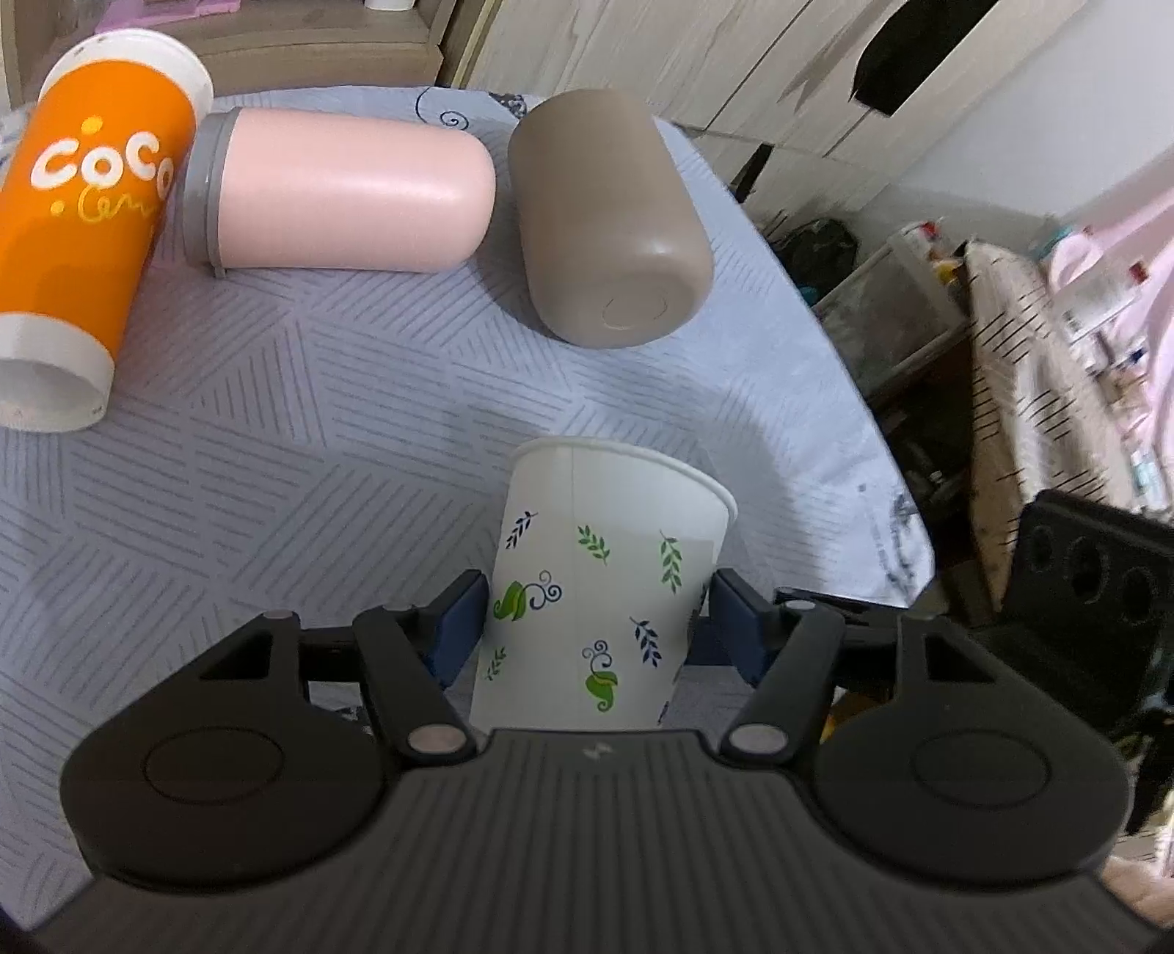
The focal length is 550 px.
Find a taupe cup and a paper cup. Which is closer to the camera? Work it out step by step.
Taupe cup: pixel (617, 253), depth ≈ 18.0 cm
Paper cup: pixel (613, 534), depth ≈ 12.8 cm
Depths: 12.8 < 18.0
Closer: paper cup
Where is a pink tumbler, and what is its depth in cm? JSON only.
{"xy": [279, 187], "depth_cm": 14.2}
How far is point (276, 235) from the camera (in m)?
0.155
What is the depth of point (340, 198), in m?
0.157
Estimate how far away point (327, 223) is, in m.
0.162
